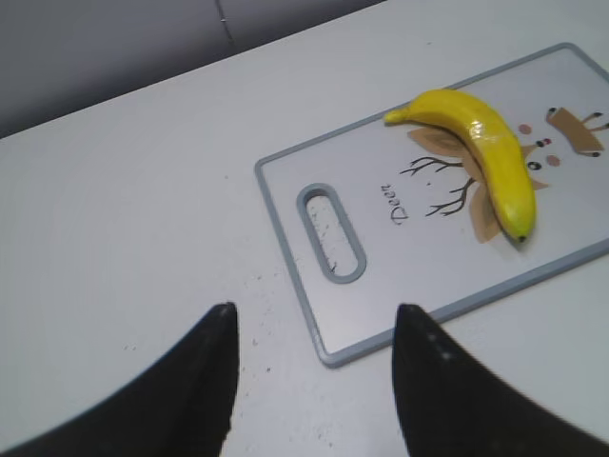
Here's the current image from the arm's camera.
how far away is the point at (200, 375) from the camera in this shot
A. 8.6cm
B. 4.0cm
-> A.
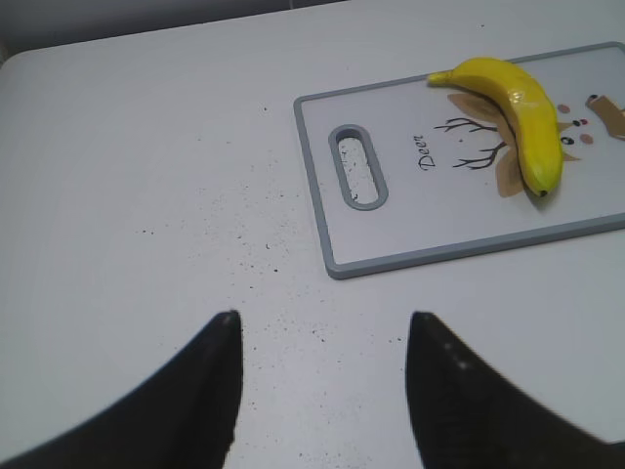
how far away is the point at (78, 370) from the camera in this shot
A. 34.4cm
B. 17.1cm
-> A.
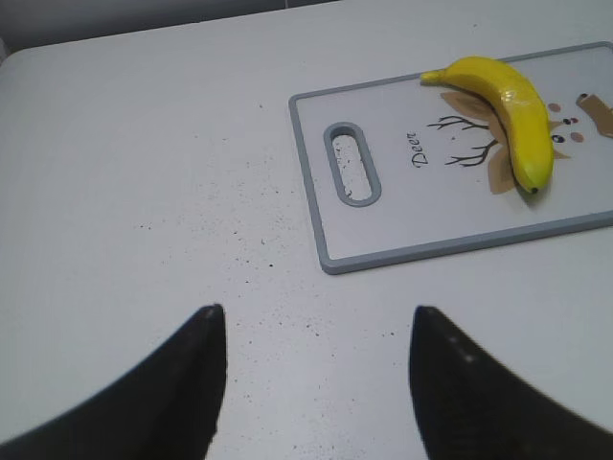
how far away is the point at (168, 308) from the camera in this shot
A. 70.2cm
B. 135.7cm
C. 262.3cm
D. 36.3cm
-> D.
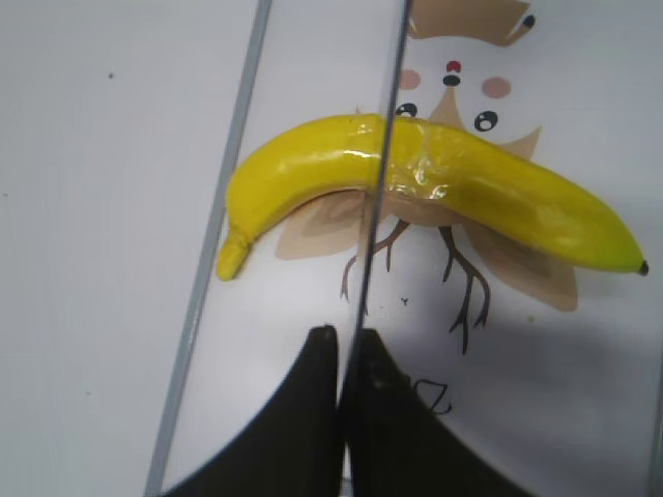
how far away is the point at (226, 434) from the camera in this shot
A. 13.6cm
B. 23.0cm
C. 8.1cm
-> B.
